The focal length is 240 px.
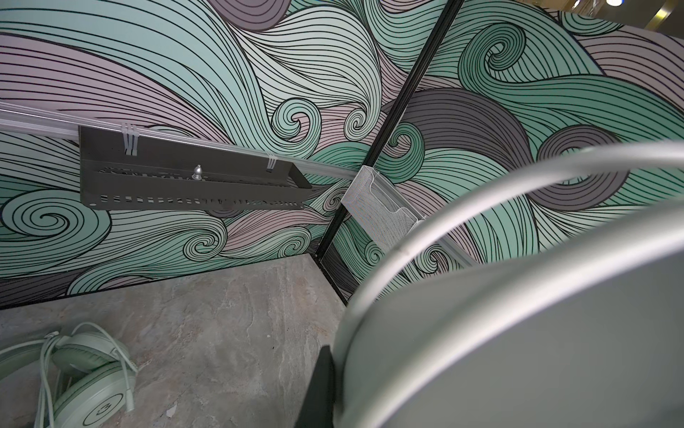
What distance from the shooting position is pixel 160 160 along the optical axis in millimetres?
467

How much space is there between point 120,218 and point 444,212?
0.689 m

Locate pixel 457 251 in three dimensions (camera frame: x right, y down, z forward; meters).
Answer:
(0.343, 0.085, 0.680)

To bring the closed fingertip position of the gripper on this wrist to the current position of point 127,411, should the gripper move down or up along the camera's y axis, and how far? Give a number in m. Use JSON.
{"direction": "down", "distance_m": 0.281}

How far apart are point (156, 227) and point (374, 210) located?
603 mm

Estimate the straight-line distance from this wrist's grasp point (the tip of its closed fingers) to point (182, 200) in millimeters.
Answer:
426

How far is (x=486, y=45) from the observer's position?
630 millimetres

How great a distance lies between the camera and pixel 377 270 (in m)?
0.077

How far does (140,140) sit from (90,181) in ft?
0.433

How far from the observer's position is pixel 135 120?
441 millimetres

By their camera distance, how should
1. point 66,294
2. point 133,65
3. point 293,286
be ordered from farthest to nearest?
1. point 293,286
2. point 66,294
3. point 133,65

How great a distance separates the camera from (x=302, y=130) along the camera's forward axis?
0.659 meters

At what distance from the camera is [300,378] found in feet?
2.076

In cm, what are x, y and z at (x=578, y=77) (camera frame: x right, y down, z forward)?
(51.9, -28.6, 51.6)

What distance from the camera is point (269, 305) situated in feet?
2.479

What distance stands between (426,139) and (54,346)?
948mm

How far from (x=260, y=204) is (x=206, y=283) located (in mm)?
355

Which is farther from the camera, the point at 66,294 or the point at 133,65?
the point at 66,294

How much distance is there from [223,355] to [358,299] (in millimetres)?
653

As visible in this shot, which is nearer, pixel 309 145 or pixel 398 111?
pixel 309 145

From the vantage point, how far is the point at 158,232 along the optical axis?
0.605 m

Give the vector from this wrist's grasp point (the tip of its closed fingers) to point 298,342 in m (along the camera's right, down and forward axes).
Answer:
(-0.114, 0.285, 0.612)

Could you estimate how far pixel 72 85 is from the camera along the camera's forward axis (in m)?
0.371

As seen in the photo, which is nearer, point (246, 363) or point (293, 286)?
point (246, 363)

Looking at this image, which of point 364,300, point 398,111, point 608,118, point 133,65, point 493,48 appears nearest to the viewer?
point 364,300

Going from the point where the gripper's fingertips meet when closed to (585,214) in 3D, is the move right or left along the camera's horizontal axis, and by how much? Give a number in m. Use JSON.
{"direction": "right", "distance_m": 0.536}

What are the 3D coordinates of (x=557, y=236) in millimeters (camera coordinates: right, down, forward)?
(507, 35, 549)
